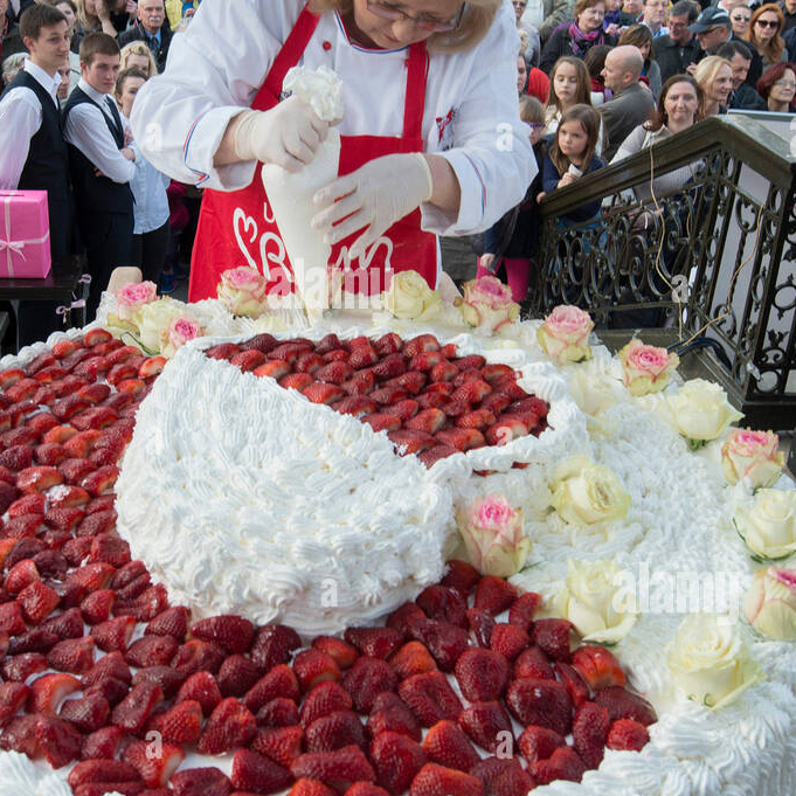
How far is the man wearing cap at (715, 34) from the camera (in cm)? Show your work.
Edge pixels: (713, 8), (713, 55)
True span ≈ 32.3 cm
Span in pixels = 55 - 8 = 47 px
Focal length ≈ 1050 px
Depth = focal length · true span / span in pixels = 1050 · 32.3 / 47 = 721.6 cm
